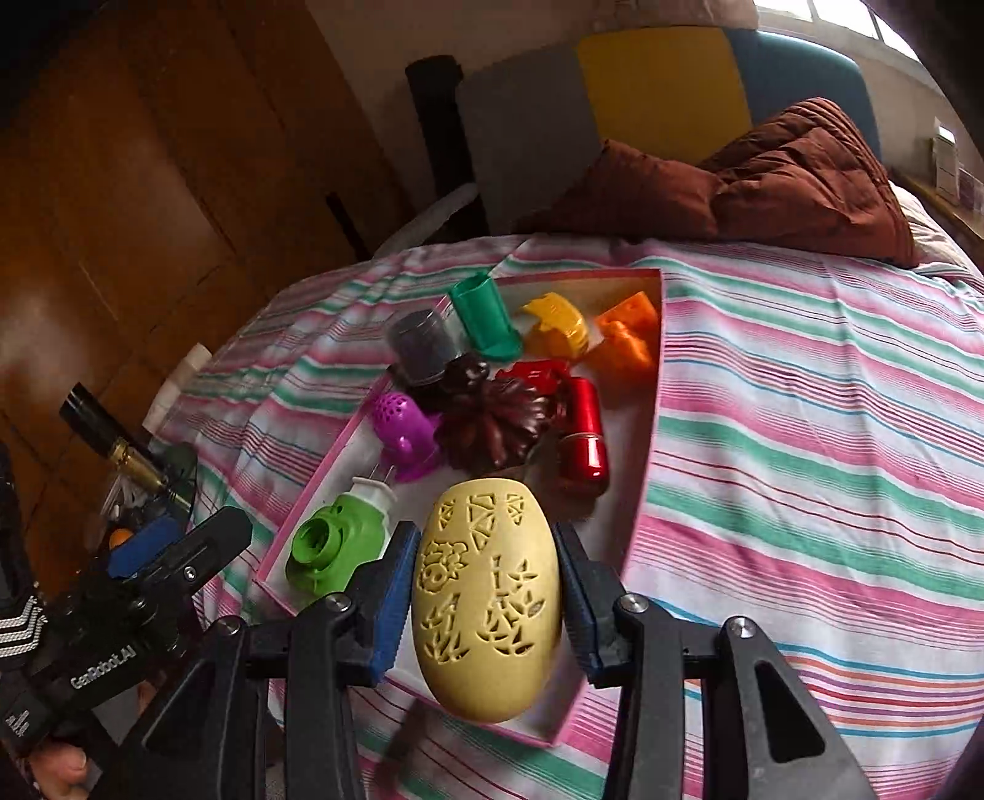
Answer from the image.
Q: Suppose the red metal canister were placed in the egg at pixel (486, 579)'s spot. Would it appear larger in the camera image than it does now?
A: Yes
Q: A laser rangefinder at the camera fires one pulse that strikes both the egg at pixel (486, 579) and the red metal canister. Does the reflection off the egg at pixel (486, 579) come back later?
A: No
